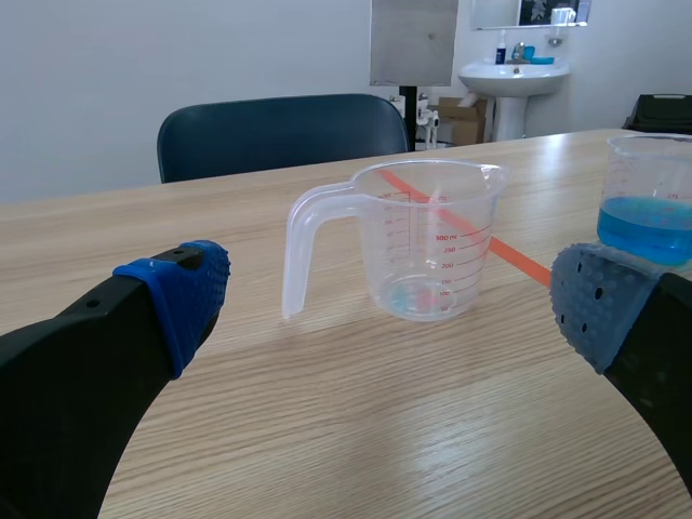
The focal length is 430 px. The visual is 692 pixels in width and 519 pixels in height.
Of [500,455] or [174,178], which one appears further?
[174,178]

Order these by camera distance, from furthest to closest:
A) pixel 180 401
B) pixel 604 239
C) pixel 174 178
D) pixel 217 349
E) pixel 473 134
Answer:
pixel 473 134 → pixel 174 178 → pixel 604 239 → pixel 217 349 → pixel 180 401

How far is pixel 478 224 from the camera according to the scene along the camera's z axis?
23.7 cm

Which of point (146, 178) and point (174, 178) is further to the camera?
point (146, 178)

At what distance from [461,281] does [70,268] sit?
32.3cm

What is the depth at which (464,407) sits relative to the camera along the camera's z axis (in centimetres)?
21.3

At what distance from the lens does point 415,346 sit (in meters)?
0.257

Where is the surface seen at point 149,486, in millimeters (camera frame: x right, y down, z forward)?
(-85, 93, 179)

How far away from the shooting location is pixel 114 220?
0.460 metres

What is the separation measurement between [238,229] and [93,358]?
1.199 ft

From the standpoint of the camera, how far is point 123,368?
77mm

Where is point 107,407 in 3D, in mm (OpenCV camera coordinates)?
(-42, 25, 74)

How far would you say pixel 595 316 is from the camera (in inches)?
3.81

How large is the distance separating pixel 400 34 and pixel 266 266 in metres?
0.206

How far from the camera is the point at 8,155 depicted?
0.772m

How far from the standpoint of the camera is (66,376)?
2.50 inches

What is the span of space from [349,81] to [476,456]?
122.2cm

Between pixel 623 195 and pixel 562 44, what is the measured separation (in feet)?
7.976

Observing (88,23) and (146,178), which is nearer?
(88,23)

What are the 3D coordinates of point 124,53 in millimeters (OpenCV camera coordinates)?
(-457, -435, 856)

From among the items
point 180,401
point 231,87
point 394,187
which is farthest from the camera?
point 231,87

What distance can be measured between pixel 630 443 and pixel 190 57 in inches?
41.29

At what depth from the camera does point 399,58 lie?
0.219 m
